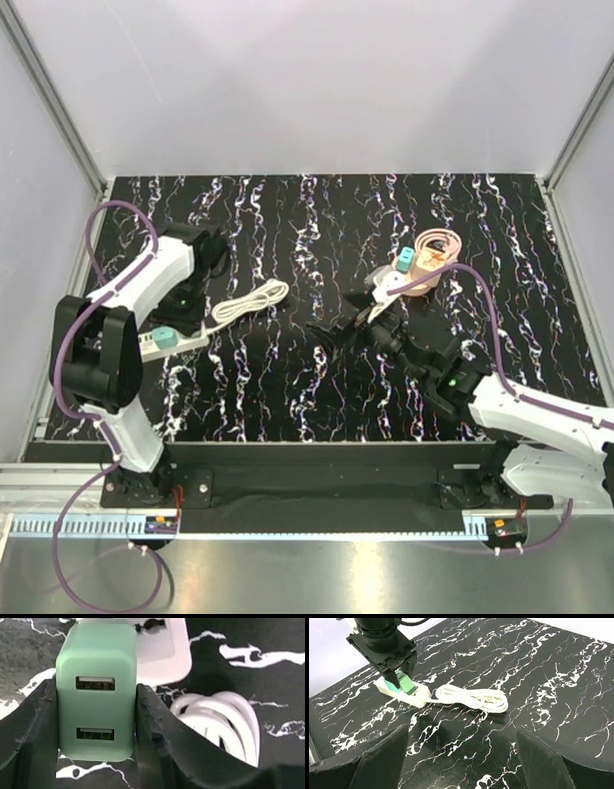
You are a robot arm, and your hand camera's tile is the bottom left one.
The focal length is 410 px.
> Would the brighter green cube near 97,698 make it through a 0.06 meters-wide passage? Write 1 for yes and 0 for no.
1
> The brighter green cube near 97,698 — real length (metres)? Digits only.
0.052
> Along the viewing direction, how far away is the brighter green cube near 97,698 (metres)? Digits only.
0.130
